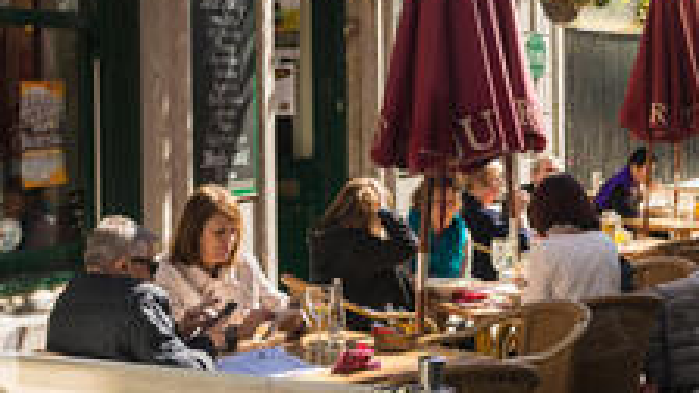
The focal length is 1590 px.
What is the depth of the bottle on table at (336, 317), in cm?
626.2
